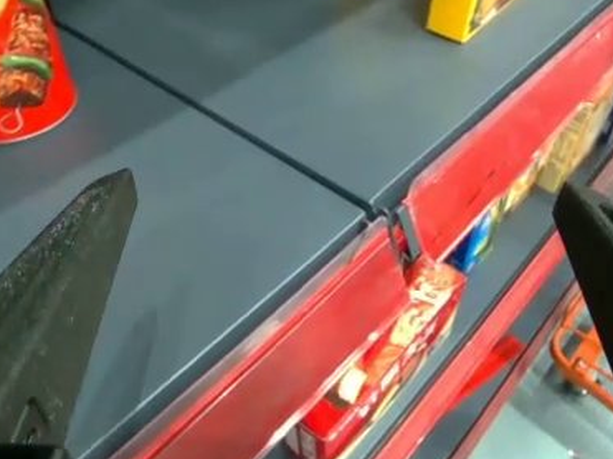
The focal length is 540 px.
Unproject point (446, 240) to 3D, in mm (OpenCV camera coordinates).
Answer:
(72, 6, 283)

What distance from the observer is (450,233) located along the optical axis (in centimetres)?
28.4

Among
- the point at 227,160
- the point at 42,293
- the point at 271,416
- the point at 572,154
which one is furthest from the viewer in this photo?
the point at 572,154

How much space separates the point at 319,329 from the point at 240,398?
4.4cm

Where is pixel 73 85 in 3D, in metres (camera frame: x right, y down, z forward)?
(-0.131, -0.081, 0.302)

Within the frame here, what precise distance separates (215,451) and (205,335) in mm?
42

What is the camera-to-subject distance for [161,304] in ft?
0.718

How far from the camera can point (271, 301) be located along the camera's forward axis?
8.70 inches

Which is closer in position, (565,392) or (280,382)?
(280,382)

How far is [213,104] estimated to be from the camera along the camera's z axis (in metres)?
0.304

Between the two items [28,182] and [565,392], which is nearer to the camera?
[28,182]

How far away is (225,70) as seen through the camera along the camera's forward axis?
326mm

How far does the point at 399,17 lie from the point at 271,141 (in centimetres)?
15.3

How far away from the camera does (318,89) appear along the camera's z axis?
31.4 cm

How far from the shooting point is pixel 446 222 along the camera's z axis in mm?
280

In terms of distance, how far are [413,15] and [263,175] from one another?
18.4cm

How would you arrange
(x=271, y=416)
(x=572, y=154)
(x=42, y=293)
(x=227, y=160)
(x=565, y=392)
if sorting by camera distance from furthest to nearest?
(x=565, y=392) → (x=572, y=154) → (x=227, y=160) → (x=271, y=416) → (x=42, y=293)

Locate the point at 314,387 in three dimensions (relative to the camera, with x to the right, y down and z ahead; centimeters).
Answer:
(0.3, 6.6, 22.8)

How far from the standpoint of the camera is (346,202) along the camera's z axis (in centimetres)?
25.6

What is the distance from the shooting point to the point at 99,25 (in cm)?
35.1

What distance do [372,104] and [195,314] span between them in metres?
0.158

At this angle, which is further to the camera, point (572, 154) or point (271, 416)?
point (572, 154)

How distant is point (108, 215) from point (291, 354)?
0.406 feet
